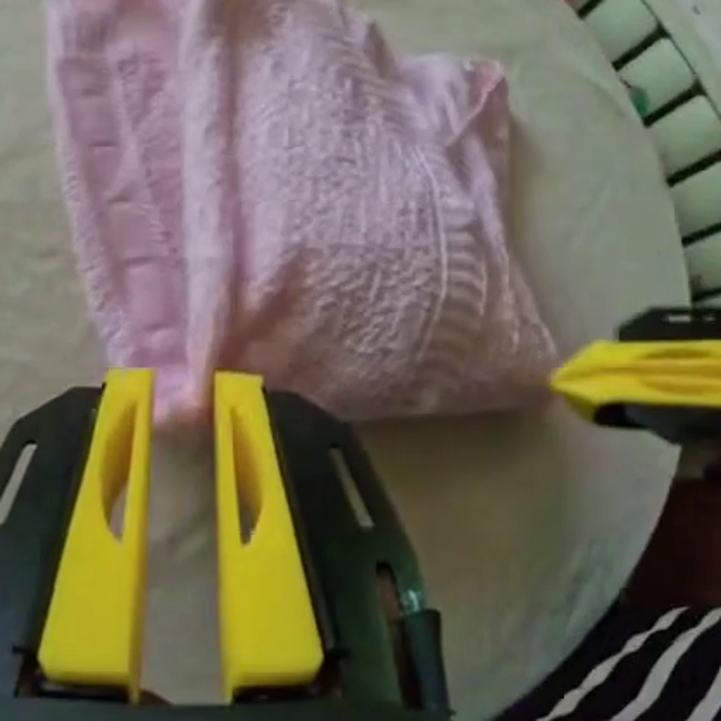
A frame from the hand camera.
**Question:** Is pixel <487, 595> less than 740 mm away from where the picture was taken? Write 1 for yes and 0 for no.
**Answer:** 1

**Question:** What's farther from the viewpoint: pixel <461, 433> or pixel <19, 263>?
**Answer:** I'd go with pixel <461, 433>.

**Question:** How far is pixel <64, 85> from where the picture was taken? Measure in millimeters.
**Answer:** 198 mm or so.

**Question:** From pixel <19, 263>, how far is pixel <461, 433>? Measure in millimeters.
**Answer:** approx 264 mm

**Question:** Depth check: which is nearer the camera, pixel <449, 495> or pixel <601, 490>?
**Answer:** pixel <449, 495>

